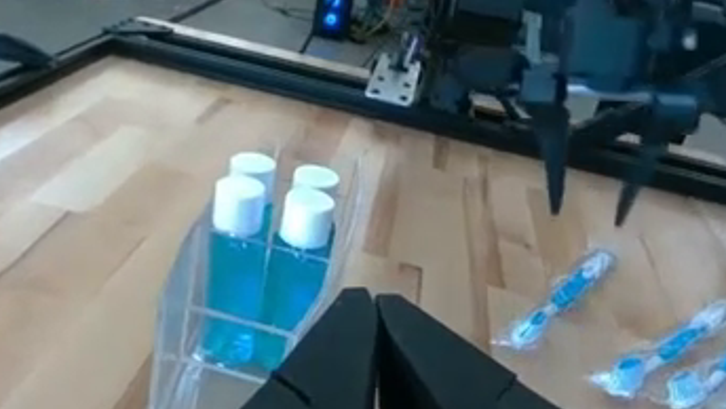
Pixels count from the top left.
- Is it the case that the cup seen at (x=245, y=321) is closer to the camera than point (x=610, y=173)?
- Yes.
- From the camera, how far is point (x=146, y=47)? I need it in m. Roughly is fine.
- 0.66 meters.
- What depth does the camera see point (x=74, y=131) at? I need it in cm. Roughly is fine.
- 48 centimeters.
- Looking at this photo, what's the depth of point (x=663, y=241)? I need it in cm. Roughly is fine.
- 57 centimeters.
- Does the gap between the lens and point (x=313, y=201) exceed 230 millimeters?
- Yes.
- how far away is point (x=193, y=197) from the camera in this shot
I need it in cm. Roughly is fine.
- 44 centimeters.
